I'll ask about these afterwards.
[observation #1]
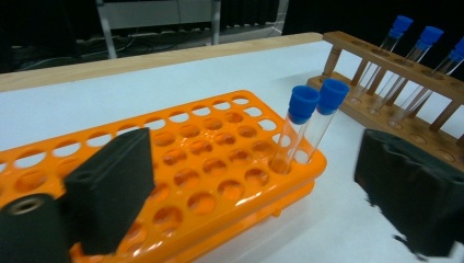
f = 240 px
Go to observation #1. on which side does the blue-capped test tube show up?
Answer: Right.
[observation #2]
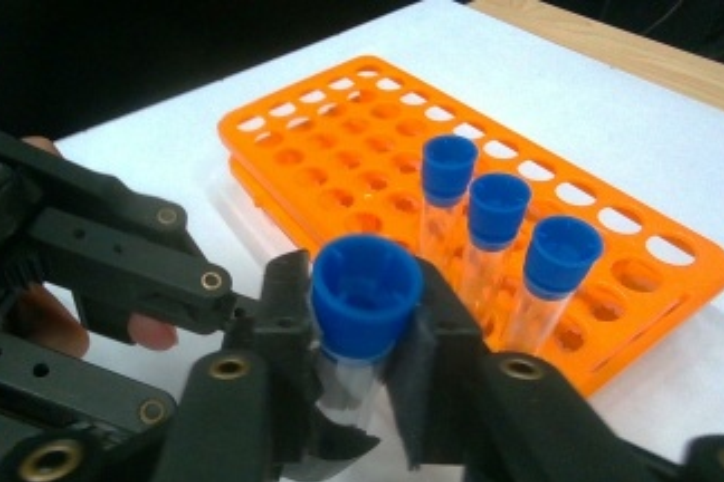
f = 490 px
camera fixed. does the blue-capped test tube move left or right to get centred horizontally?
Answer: Left.
